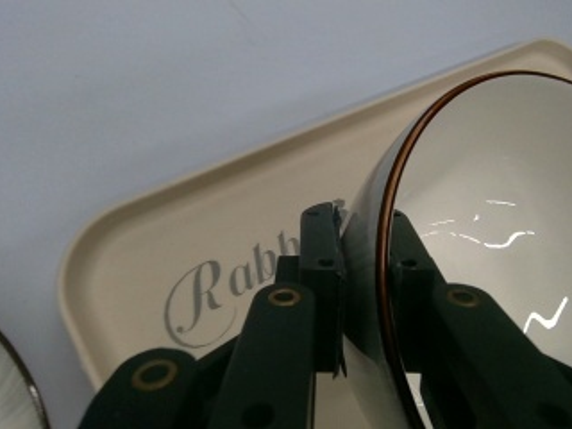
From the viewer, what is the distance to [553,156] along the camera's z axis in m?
0.103

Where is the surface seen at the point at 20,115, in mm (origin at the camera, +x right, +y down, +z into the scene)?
(-122, -46, 186)

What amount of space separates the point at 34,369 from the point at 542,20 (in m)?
0.420

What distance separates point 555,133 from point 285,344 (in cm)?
9.2

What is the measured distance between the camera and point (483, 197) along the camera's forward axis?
0.406 feet

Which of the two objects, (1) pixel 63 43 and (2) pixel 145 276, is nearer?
(2) pixel 145 276

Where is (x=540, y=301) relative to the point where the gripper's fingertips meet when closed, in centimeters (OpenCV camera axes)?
(6.7, 2.1, 1.0)

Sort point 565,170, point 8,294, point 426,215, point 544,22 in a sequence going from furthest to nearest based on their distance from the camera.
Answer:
point 544,22 > point 8,294 > point 426,215 > point 565,170

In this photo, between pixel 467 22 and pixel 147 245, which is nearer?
pixel 147 245

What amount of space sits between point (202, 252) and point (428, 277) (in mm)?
125

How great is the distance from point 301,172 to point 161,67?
0.095 m

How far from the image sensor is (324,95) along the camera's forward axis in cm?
23.0

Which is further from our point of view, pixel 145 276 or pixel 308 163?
pixel 308 163

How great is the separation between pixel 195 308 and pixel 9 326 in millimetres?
67

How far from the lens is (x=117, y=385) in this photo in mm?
58

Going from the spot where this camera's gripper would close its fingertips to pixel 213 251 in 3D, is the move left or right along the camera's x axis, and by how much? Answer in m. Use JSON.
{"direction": "left", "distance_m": 0.049}

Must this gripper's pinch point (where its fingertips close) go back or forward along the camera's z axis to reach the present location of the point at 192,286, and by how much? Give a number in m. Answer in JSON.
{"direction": "forward", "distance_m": 0.056}

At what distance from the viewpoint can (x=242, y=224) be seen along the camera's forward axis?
185 mm

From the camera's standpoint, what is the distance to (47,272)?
0.161 m

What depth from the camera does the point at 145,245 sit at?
0.172 m

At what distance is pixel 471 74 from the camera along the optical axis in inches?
10.12

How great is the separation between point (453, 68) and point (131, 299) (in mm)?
234

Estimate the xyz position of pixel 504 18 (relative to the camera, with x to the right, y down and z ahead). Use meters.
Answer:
(0.180, -0.161, 0.305)

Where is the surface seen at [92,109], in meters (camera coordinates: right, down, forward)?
(-0.094, -0.051, 0.195)

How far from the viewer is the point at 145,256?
17.0cm

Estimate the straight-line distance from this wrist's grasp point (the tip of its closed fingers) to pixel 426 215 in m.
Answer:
0.040

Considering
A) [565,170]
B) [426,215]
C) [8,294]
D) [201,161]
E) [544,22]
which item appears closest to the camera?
[565,170]
